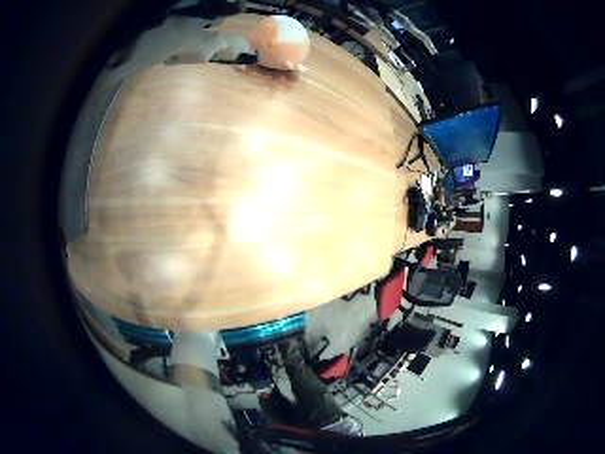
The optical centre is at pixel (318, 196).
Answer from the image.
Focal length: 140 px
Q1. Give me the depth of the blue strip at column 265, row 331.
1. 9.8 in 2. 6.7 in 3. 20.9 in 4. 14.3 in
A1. 1.

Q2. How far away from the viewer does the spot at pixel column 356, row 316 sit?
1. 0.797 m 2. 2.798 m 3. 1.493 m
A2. 3.

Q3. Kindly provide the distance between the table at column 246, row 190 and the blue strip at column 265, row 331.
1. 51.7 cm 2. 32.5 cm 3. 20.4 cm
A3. 2.

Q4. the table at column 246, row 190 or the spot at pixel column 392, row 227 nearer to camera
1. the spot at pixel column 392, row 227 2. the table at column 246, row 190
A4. 2.

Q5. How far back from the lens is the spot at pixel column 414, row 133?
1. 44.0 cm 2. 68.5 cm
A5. 2.

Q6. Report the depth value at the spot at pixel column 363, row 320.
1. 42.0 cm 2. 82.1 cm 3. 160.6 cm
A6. 3.

